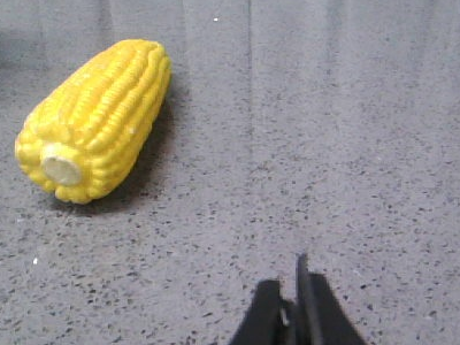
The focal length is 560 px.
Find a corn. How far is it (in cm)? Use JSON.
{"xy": [81, 139], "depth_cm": 24.9}
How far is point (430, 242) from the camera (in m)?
0.254
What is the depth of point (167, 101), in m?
0.383
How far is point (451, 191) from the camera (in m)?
0.292
